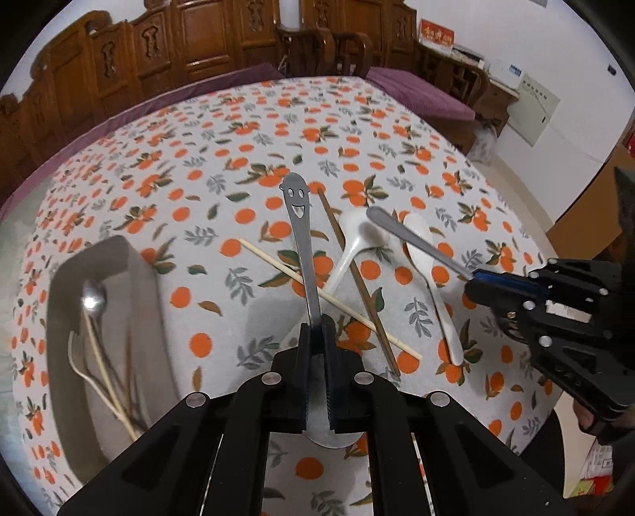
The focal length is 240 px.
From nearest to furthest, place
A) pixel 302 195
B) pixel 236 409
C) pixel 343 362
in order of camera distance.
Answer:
1. pixel 236 409
2. pixel 343 362
3. pixel 302 195

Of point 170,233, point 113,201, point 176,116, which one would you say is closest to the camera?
point 170,233

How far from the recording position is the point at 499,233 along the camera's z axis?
27.2 cm

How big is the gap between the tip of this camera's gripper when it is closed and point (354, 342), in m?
0.07

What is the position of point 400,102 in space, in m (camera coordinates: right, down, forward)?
(0.291, -0.588, 0.671)

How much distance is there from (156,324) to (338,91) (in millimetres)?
556

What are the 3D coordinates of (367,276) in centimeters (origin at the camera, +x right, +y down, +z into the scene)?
(4.7, 0.6, 22.3)

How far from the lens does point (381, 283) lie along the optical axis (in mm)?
221

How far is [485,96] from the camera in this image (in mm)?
722

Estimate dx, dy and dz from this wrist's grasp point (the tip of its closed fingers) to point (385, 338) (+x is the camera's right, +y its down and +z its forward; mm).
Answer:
(58, 23, 65)

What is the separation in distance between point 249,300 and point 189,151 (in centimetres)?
26.5

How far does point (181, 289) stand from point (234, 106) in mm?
380

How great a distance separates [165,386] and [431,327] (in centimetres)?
23.2

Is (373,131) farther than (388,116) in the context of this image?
No

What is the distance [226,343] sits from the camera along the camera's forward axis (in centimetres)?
18.4

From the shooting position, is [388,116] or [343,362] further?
[388,116]

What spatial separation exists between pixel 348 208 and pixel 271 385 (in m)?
0.22

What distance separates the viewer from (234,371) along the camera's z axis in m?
0.17

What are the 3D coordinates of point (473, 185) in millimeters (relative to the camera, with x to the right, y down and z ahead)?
(251, -136, 316)

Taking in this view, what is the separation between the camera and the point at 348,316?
20.3 centimetres

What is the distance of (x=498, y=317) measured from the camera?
0.415ft

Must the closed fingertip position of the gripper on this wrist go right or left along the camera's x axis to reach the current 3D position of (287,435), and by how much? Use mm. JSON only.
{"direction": "left", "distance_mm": 22}

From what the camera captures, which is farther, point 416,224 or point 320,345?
point 416,224

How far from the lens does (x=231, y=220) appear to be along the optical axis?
9.54 inches

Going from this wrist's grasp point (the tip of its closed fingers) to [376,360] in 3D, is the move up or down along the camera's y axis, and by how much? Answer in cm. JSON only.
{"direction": "down", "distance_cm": 3.9}

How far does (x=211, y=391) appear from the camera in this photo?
0.16m

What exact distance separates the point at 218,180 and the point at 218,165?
33mm
